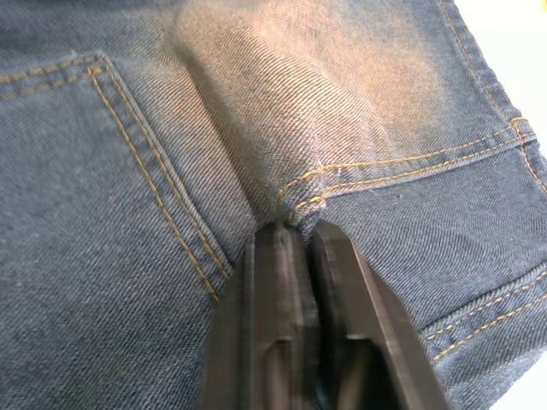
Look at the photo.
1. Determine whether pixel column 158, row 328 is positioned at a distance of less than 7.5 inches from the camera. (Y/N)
Y
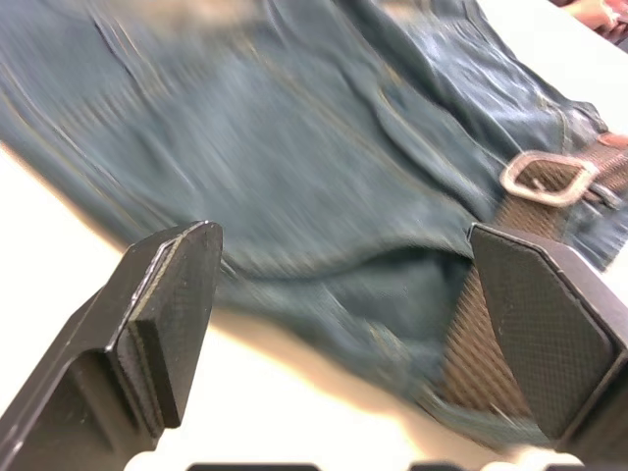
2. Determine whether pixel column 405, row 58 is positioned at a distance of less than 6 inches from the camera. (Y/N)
N
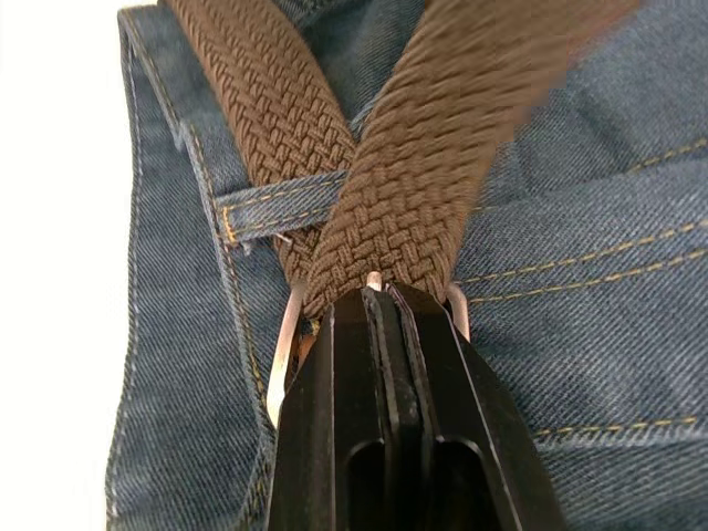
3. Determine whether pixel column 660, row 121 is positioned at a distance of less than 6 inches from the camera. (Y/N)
Y
